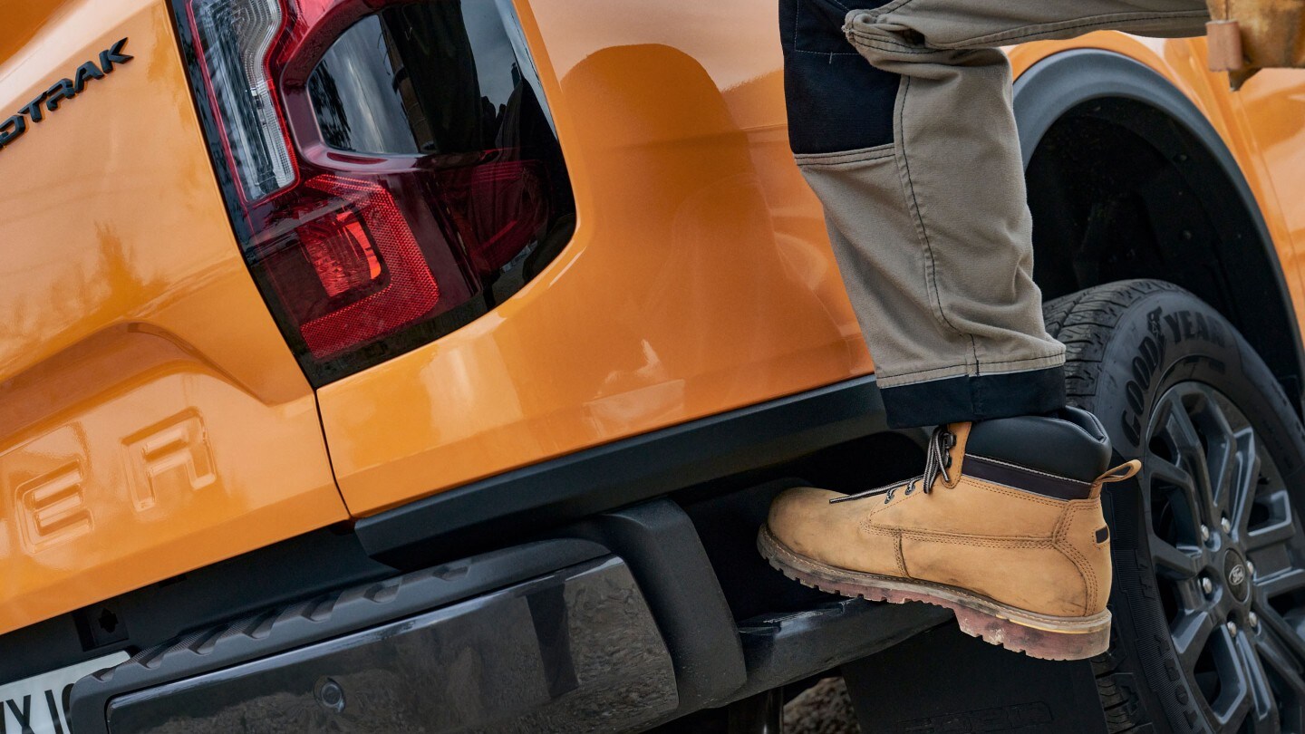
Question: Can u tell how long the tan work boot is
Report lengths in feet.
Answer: My estimate is 1.0ft.

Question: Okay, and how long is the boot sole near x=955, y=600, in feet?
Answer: Somewhere around 1.0ft.

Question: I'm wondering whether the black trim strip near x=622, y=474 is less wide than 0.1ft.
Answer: nope

